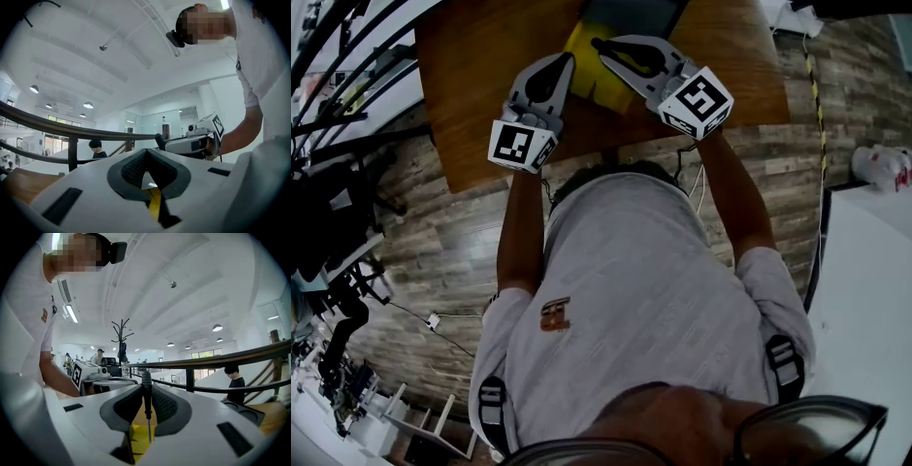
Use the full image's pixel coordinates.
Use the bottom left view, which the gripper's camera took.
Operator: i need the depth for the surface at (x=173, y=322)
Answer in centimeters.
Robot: ~485.4 cm
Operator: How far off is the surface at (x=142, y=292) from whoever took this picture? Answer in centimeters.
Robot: ~269.5 cm
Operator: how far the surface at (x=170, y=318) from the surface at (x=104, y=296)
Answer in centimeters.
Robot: ~420.2 cm
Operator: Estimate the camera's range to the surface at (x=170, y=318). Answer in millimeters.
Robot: ~4509 mm
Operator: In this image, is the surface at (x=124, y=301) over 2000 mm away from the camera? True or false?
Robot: True
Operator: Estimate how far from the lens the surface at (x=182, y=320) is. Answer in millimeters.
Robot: ~4569 mm
